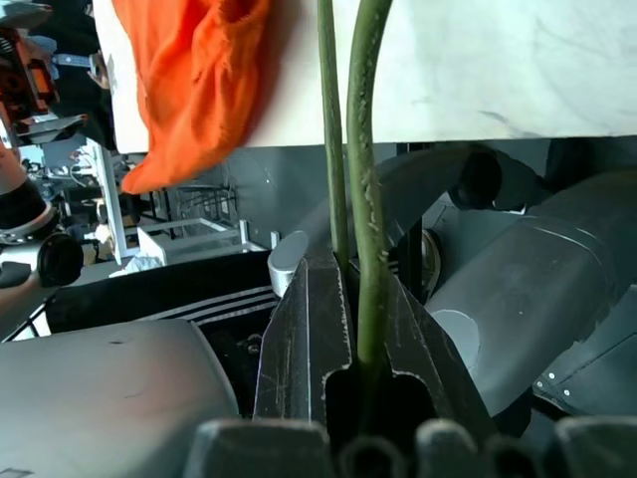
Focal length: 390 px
The distance separating the surface at (x=336, y=289) and the surface at (x=558, y=60) is roughly 9.9 centimeters.
A straight line from the surface at (x=21, y=251) to the surface at (x=570, y=80) would be 48.5 centimeters long.
Measured from the camera, the surface at (x=491, y=323) is 26.1 centimeters away.
From where the picture was taken, the surface at (x=28, y=86) is about 32.2 centimeters away.
The surface at (x=28, y=86) and the surface at (x=604, y=64) sit about 39.0 centimeters from each other.
The scene depth at the surface at (x=21, y=251) is 40.7 centimeters.
